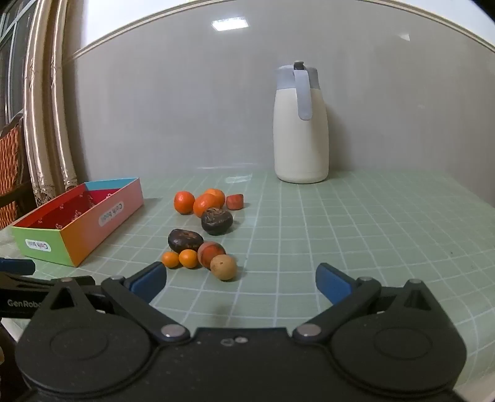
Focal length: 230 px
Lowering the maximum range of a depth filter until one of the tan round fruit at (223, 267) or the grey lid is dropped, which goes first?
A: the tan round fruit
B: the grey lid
B
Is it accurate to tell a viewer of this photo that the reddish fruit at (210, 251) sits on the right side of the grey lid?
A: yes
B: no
B
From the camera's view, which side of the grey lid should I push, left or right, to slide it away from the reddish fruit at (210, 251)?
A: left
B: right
A
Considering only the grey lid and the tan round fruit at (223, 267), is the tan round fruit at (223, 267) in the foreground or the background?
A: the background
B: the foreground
B
